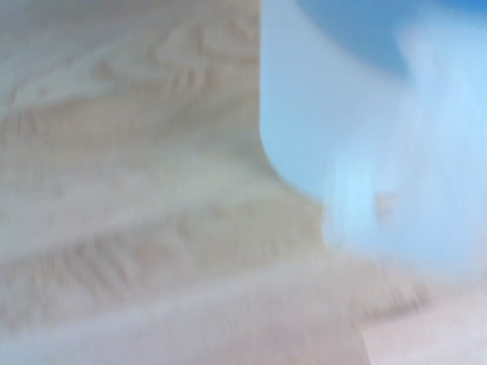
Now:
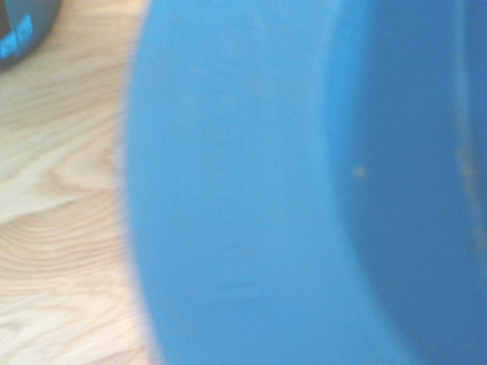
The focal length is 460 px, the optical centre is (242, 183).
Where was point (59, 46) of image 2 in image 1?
out of view
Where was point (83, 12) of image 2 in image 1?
out of view
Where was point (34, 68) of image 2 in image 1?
out of view
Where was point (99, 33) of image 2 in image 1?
out of view
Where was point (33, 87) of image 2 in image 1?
out of view
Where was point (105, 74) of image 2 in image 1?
out of view
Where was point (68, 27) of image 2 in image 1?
out of view
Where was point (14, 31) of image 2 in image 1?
out of view
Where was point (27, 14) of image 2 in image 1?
out of view
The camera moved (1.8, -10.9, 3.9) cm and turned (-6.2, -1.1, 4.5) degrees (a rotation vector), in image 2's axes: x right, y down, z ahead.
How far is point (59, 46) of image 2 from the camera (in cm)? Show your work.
Same point in image 1: out of view, so can't triangulate
Depth by eye: about 31.3 cm
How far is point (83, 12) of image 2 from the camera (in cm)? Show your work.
Same point in image 1: out of view, so can't triangulate
Depth by eye: about 31.5 cm
